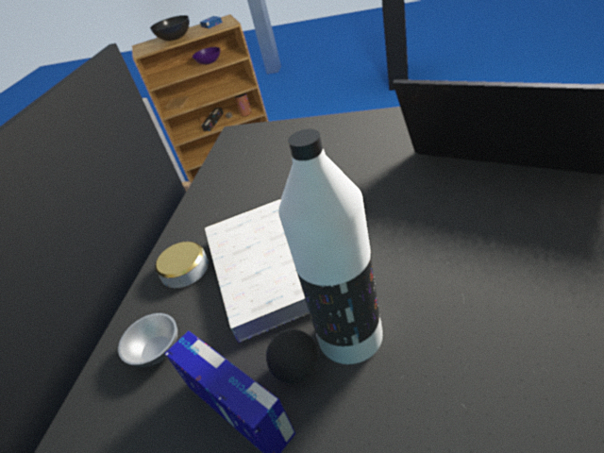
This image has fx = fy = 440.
From where the picture was taken, the box at pixel (232, 394) is about 0.475m away.
The laptop at pixel (507, 122) has a depth from the camera of 0.703m.
The actual distance between the book at pixel (256, 272) and the bottle at pixel (330, 252) is close to 0.267m.
Seen from the camera, the bottle at pixel (330, 252) lies at a depth of 0.437m.
Measured from the camera, the spot at pixel (34, 335) is 0.816m away.
For the spot at pixel (227, 115) versus the book at pixel (256, 272), the deeper object is the spot at pixel (227, 115).
Depth-wise, of the spot at pixel (602, 96) and the spot at pixel (339, 286), the nearer is the spot at pixel (339, 286).
